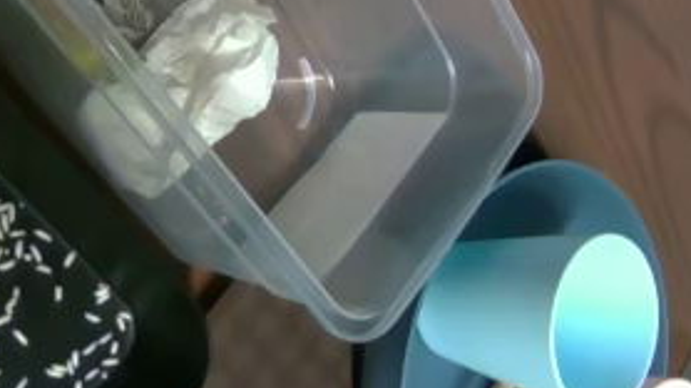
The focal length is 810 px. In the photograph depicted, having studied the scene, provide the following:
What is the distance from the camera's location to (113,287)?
11.82 inches

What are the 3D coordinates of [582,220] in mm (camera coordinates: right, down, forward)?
(119, 13, 454)

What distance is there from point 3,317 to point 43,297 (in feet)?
0.05

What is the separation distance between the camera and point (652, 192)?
565 millimetres

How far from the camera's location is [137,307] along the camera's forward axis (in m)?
0.31

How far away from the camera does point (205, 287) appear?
13.04 inches

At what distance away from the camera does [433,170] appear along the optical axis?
1.023ft

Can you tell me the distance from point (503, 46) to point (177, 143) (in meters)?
0.14

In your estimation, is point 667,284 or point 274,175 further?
point 667,284

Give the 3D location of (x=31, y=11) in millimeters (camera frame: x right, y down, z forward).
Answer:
(-93, -54, 226)

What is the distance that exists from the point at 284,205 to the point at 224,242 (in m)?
0.09

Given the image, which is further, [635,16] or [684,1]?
[684,1]

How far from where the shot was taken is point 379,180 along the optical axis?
1.058ft

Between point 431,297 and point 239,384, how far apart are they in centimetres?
10.6

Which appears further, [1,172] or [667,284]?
[667,284]

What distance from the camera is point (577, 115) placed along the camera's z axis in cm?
50.8

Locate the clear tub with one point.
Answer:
(391, 115)

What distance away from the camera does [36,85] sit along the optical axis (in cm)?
26.8
